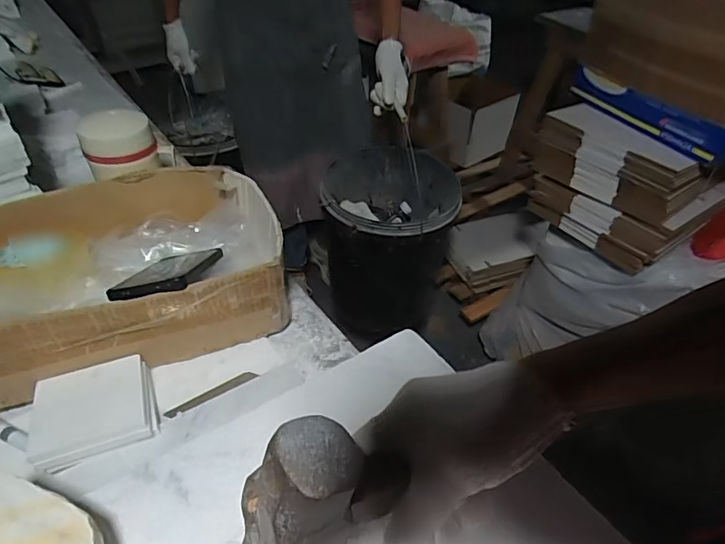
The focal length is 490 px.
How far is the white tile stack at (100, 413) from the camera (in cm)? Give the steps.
Endpoints: (27, 431), (154, 396)
Actual span ≈ 13.1 cm
Span in the image = √((154 - 27)² + (431 - 396)²) = 132 px
Distance = focal length × actual span / span in the image = 490 × 13.1 / 132 = 48.6 cm
